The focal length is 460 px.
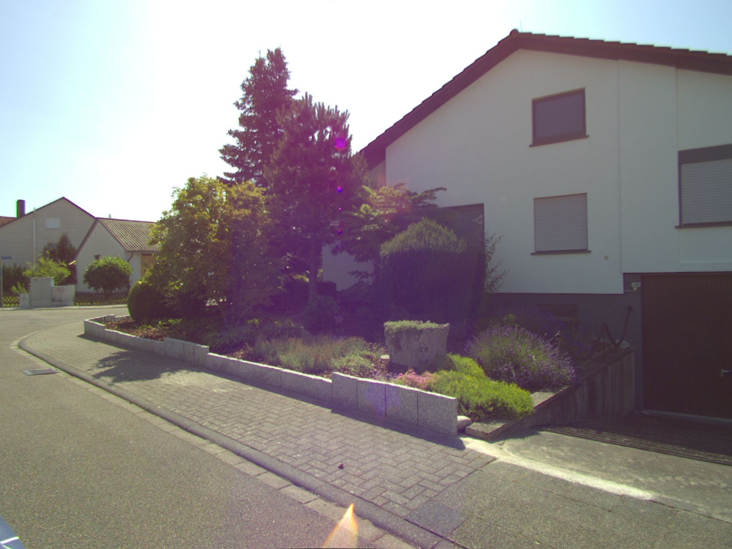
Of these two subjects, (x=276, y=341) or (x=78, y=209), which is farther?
(x=78, y=209)

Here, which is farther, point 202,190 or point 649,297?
point 649,297

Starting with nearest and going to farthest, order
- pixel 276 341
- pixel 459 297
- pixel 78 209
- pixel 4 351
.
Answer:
1. pixel 276 341
2. pixel 459 297
3. pixel 4 351
4. pixel 78 209

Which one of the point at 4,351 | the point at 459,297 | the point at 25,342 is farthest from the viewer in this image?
the point at 25,342

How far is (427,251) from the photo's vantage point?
8.67 m

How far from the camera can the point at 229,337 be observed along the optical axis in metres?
8.16

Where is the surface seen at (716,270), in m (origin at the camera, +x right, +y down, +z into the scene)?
(7.45, -0.08, 10.29)

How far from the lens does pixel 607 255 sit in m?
11.3

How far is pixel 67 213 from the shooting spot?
1865 inches

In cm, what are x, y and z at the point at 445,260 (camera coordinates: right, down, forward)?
(149, -27, 880)

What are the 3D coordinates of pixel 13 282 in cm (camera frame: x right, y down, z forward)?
(-2956, 70, 3627)

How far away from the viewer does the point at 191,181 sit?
1012 cm

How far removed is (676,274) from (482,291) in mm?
5099

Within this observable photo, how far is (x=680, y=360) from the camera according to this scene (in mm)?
10867

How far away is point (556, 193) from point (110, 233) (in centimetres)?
3102

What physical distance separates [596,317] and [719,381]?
2.62 meters

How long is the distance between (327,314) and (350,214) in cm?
236

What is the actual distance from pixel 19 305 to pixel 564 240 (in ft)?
89.4

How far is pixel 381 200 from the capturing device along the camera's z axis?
36.0 ft

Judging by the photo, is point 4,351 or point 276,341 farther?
point 4,351

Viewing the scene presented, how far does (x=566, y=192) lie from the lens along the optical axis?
1174 centimetres

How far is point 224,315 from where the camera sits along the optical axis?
1240 centimetres

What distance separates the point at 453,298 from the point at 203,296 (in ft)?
17.2
